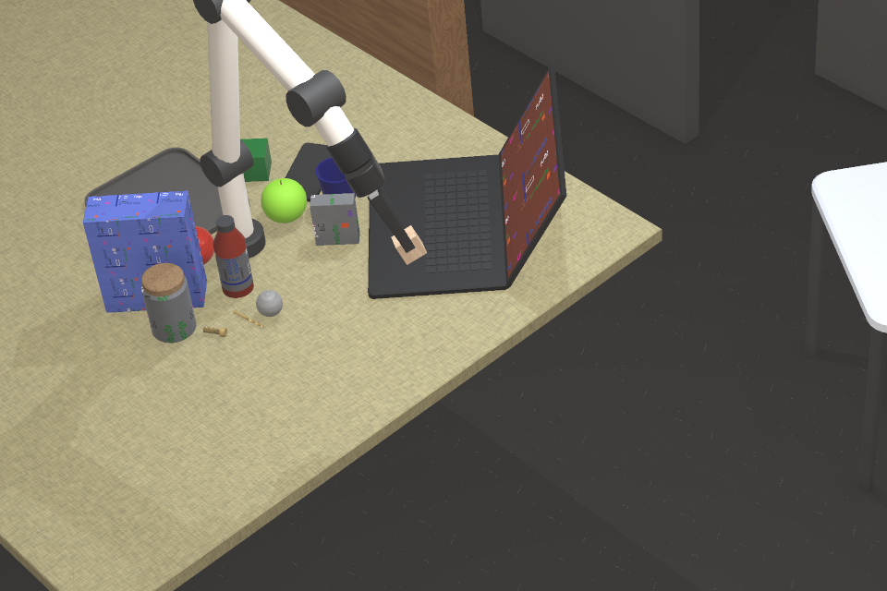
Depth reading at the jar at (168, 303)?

3.35 m from the camera.

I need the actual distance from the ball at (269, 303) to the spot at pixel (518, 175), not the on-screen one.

0.49 m

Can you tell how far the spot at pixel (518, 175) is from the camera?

It's 3.55 m away.

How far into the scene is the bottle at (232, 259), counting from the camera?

The depth is 3.43 m.

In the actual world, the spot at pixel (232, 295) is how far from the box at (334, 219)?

Around 0.22 m, point to point.

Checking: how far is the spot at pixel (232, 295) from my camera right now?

I'd say 3.49 m.

